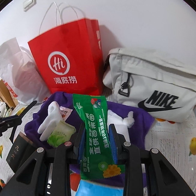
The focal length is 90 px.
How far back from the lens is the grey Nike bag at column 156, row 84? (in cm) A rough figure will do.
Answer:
Approximately 20 centimetres.
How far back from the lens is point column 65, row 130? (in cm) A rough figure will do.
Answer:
Approximately 22 centimetres.
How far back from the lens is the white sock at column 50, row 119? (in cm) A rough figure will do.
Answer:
Approximately 25 centimetres.
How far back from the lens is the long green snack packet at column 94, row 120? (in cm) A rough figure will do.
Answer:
Approximately 11 centimetres.
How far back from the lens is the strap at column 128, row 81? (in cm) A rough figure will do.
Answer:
Approximately 23 centimetres.
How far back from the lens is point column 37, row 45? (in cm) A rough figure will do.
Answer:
Approximately 22 centimetres.
